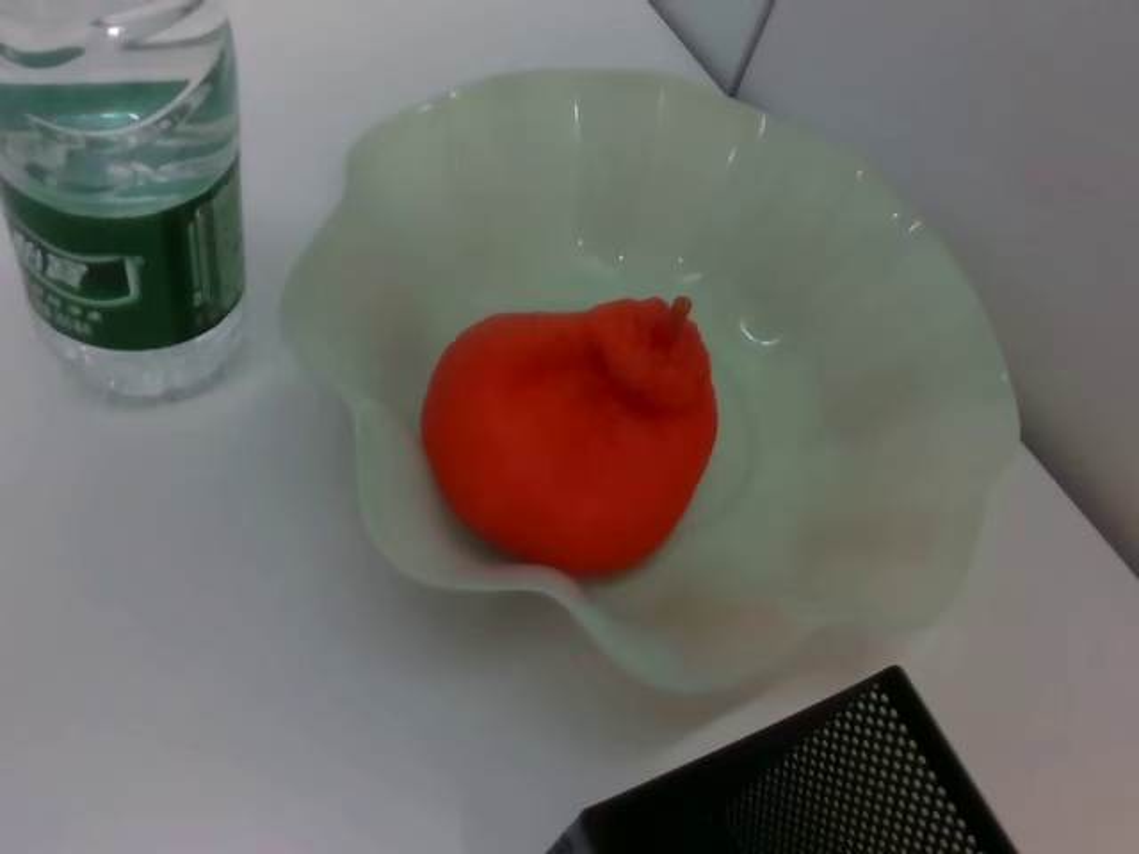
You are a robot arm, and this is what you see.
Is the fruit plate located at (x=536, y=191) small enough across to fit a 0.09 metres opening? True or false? false
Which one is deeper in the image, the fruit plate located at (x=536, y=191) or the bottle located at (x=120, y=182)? fruit plate
